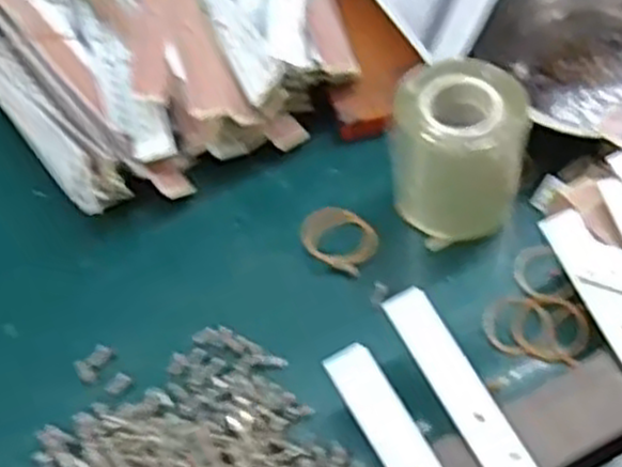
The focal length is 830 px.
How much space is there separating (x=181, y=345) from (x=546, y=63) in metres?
0.254

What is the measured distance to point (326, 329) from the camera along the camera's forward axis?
1.235ft

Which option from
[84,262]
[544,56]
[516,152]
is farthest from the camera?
[544,56]

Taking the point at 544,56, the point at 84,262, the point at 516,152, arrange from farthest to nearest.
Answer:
the point at 544,56
the point at 84,262
the point at 516,152

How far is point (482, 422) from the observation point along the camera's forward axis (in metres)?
0.322

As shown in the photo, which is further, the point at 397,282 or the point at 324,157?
the point at 324,157

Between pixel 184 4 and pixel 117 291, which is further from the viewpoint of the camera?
pixel 184 4

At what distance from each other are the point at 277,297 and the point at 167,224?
0.073 metres

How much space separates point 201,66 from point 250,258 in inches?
3.92

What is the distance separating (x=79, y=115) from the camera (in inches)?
16.61

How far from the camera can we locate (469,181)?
36.9cm

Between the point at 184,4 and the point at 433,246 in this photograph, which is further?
the point at 184,4

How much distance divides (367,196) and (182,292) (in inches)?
4.06

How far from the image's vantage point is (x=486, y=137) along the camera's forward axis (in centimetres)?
35.6

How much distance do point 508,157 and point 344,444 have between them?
0.477 ft

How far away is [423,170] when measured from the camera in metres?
0.371

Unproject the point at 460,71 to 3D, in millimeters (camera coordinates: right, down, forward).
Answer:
(68, -74, 372)

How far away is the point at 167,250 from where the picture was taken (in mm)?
418

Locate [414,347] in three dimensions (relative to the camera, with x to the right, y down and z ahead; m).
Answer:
(0.042, 0.047, 0.336)

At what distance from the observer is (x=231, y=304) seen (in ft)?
1.294

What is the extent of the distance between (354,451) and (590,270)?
0.126 m

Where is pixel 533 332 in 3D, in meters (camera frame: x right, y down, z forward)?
(0.100, 0.045, 0.366)

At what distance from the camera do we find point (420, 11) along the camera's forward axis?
1.374 ft
